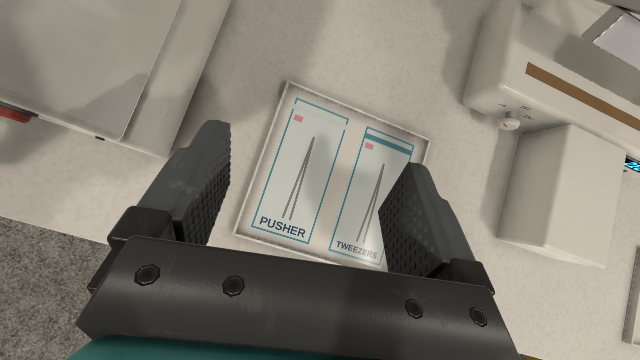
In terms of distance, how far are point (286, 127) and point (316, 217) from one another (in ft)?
0.374

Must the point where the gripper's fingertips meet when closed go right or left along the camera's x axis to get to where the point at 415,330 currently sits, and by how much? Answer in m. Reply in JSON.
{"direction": "right", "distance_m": 0.025}

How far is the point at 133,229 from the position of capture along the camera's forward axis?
2.66 inches

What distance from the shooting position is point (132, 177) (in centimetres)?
28.5

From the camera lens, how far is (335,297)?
62mm

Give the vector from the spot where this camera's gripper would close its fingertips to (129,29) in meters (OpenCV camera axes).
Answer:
(-0.112, -0.087, 0.030)

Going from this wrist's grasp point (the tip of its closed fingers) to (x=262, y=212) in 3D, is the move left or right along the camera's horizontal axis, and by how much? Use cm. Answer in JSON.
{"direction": "left", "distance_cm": 6.4}

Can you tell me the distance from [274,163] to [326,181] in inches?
2.61

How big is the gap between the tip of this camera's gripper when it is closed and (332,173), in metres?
0.198

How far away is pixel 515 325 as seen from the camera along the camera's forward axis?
37.6 cm

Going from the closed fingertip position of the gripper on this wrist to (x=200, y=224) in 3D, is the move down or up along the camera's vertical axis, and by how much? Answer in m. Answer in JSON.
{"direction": "down", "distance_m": 0.019}

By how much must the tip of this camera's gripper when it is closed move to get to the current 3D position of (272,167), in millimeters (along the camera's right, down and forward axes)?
(-53, -11, 182)

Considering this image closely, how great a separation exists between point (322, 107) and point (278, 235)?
0.539 ft

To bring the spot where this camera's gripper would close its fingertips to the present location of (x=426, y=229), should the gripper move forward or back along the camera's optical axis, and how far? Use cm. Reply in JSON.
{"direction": "back", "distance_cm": 3.2}

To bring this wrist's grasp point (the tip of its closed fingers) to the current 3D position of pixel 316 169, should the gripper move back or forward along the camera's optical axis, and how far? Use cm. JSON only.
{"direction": "forward", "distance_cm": 19.0}

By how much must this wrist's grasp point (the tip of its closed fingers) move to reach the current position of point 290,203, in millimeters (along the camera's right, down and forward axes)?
(-32, 31, 181)

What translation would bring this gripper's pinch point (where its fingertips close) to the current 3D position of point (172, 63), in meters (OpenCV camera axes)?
(-0.122, -0.095, 0.094)

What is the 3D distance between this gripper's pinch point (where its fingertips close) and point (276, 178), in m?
0.187

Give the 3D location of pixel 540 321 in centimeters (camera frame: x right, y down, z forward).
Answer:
(31.9, 20.5, 38.5)

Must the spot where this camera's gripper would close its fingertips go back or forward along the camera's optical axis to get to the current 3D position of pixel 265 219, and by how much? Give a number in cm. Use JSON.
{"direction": "forward", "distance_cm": 17.6}
